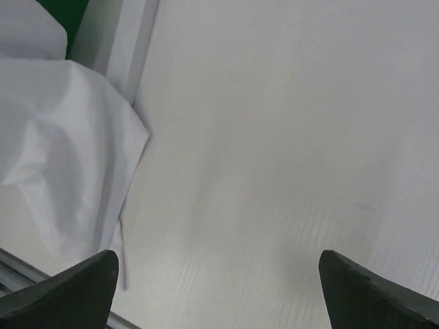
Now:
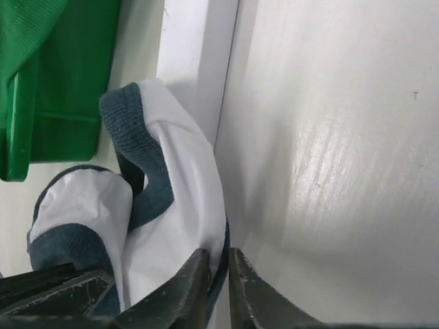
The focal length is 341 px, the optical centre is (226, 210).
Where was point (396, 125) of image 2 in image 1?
[220, 28]
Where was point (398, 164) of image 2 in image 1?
[220, 40]
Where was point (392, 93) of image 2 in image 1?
[218, 18]
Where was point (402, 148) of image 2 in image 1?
[221, 35]
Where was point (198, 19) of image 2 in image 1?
out of view
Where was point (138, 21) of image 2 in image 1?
out of view
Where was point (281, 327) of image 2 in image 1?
on the gripper
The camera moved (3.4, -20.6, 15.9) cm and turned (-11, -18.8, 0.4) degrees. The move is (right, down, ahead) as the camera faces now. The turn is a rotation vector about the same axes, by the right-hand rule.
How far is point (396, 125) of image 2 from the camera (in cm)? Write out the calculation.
Match in image 1: (220, 28)
Lens distortion: small
Corrected for the turn = (220, 28) rotated by (11, 18.8, -0.4) degrees = (341, -81)
Parallax in y = -81 - 125 = -206 px
Pixels from centre = -81 - 210 = -291 px
Depth = (focal length · move down - pixels from centre · move ahead) / parallax = (341 · (-20.6) - (-291) · 15.9) / (-206) = (-7024.6 - (-4626.9)) / (-206) = -2397.7 / (-206) = 11.6 cm
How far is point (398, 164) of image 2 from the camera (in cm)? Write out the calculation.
Match in image 1: (220, 40)
Lens distortion: small
Corrected for the turn = (220, 40) rotated by (11, 18.8, -0.4) degrees = (341, -65)
Parallax in y = -65 - 164 = -229 px
Pixels from centre = -65 - 210 = -275 px
Depth = (focal length · move down - pixels from centre · move ahead) / parallax = (341 · (-20.6) - (-275) · 15.9) / (-229) = (-7024.6 - (-4372.5)) / (-229) = -2652.1 / (-229) = 11.6 cm
